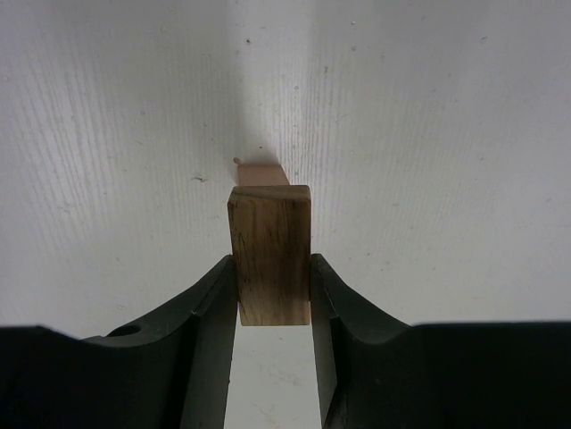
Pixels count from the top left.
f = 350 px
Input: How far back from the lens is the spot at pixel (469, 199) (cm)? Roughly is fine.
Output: Approx. 27 centimetres
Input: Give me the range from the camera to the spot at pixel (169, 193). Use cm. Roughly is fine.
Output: Approx. 23 centimetres
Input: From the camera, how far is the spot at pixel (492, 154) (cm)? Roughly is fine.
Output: Approx. 26 centimetres
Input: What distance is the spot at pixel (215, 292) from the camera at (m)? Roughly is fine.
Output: Approx. 0.10 metres
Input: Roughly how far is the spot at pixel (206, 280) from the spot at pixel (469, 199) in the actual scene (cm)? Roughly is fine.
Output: Approx. 23 centimetres
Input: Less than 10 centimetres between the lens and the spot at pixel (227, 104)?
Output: Nope
